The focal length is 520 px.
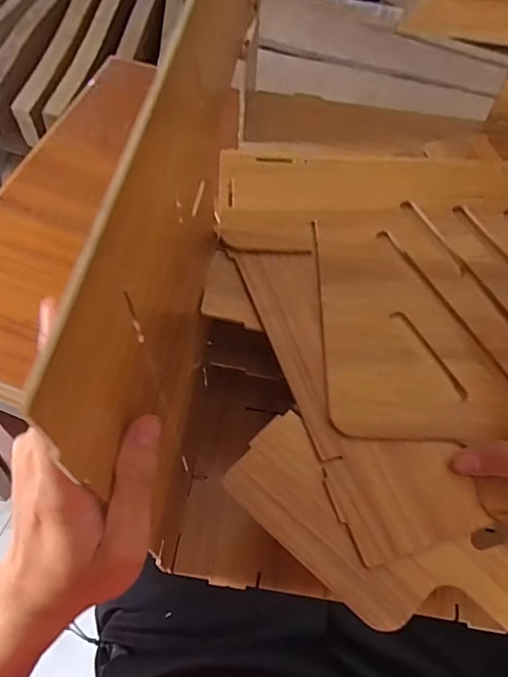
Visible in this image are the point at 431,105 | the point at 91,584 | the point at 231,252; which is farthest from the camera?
the point at 431,105

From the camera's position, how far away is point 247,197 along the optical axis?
40.0 centimetres

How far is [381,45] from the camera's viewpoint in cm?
98.6

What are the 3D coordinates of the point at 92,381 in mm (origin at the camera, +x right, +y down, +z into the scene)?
(-62, 18, 194)

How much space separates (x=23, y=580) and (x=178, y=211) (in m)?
0.202

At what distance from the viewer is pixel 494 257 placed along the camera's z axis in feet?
1.280

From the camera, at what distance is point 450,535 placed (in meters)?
0.285

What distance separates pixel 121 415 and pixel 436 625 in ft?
1.210

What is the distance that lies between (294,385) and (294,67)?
2.495ft

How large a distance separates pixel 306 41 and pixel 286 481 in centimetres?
87.7

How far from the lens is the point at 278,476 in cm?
29.7

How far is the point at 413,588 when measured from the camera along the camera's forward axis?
0.881 ft

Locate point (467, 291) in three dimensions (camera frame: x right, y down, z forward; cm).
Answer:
(14.3, -2.6, 37.5)

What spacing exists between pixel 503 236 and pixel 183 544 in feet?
1.062

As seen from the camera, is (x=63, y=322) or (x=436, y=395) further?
(x=436, y=395)

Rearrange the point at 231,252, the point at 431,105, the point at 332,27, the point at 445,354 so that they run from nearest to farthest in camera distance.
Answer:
1. the point at 445,354
2. the point at 231,252
3. the point at 431,105
4. the point at 332,27

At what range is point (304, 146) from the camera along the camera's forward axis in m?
0.442

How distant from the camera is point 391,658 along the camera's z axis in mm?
410

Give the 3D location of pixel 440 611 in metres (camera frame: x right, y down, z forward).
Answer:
(0.140, 0.207, 0.365)

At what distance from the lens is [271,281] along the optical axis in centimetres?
36.7

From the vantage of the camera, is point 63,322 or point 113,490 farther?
point 113,490

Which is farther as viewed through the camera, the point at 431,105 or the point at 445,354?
the point at 431,105

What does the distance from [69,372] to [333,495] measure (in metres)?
0.179
